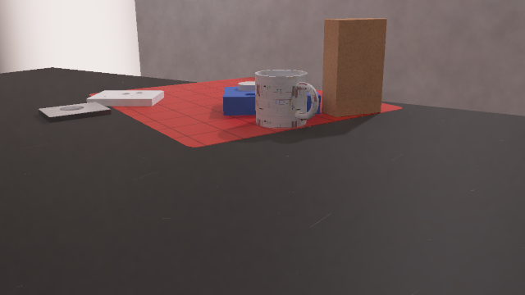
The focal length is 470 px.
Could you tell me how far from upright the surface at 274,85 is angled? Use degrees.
about 0 degrees
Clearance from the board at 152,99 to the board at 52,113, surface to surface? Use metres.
about 0.008m
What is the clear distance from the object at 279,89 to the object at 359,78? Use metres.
about 0.051m
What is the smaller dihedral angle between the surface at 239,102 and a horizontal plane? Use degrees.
about 90 degrees
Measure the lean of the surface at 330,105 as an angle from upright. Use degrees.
about 0 degrees
